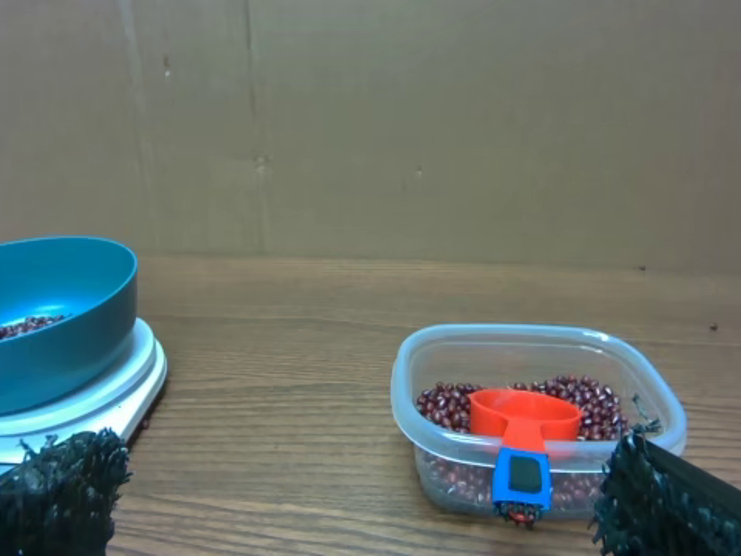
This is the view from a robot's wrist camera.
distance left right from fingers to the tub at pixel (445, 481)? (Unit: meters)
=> 0.042 metres right.
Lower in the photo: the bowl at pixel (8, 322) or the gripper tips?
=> The gripper tips.
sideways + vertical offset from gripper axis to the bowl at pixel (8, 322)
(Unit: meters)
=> 0.294 metres left and 0.130 metres down.
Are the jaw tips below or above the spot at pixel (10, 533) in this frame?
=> Above.
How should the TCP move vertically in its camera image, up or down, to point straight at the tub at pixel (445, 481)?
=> Down.
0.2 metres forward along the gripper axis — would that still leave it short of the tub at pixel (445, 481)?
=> Nope.
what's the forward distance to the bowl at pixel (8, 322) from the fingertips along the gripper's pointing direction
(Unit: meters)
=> 0.278 metres.
